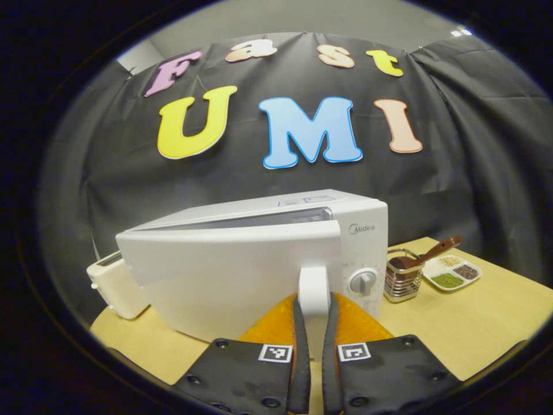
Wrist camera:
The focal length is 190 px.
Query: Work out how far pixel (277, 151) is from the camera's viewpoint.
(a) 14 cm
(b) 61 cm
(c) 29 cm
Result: (b) 61 cm
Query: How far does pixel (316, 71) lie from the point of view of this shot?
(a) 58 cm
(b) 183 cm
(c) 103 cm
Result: (a) 58 cm
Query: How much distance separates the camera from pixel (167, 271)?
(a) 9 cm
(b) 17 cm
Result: (b) 17 cm
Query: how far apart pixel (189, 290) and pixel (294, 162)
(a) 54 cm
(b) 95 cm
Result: (a) 54 cm
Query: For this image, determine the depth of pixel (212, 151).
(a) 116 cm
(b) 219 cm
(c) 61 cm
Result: (c) 61 cm
